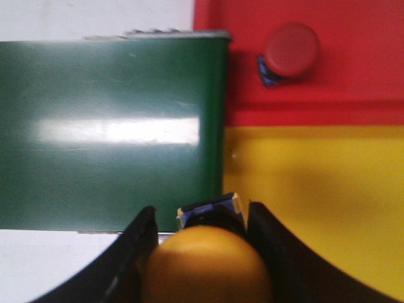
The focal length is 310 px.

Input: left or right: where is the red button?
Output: right
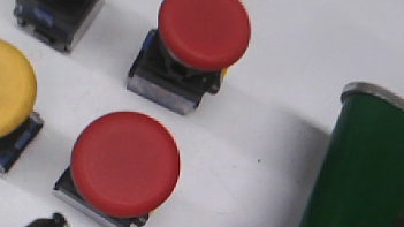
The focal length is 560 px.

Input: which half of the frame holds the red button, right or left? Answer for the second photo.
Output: left
